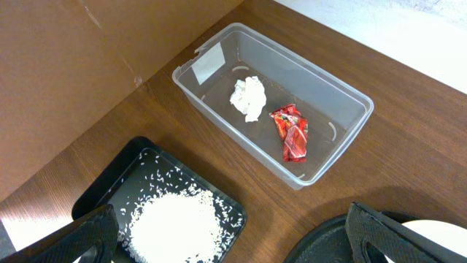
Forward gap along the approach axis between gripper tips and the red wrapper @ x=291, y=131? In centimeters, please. About 32.1 cm along the axis.
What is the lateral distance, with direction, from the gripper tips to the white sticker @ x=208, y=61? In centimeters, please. 5.6 cm to the left or so.
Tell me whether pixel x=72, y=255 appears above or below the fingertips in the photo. Pixel x=72, y=255 appears below the fingertips in the photo.
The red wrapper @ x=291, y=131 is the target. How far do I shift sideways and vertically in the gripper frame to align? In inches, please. It's 4.1 in to the right and 4.7 in down in the gripper's frame.
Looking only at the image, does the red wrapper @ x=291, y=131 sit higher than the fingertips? Yes.
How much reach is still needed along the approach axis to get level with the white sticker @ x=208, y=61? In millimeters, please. I'd say 442 mm.
